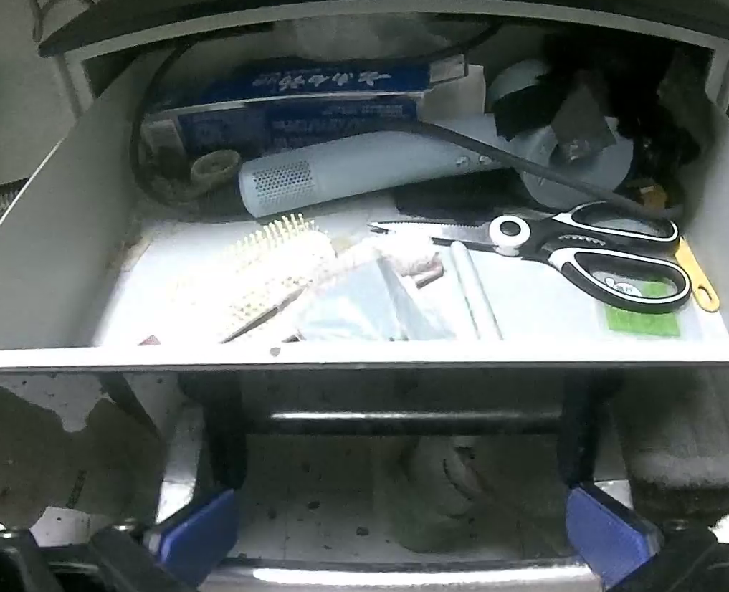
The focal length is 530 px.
- distance camera to the spot at pixel x=322, y=212: 14.3 inches
- spatial distance the spot at pixel x=322, y=212 to the spot at pixel x=426, y=330: 5.2 inches
- the spot at pixel x=519, y=209 camera distance: 13.5 inches
- the spot at pixel x=621, y=233 z-depth: 12.3 inches
- the spot at pixel x=426, y=330 z-depth: 10.7 inches
- distance camera to the spot at pixel x=669, y=102: 10.3 inches
- the spot at pixel x=674, y=221 observed depth: 13.2 inches
- the spot at pixel x=84, y=100 z distance from camera: 13.2 inches
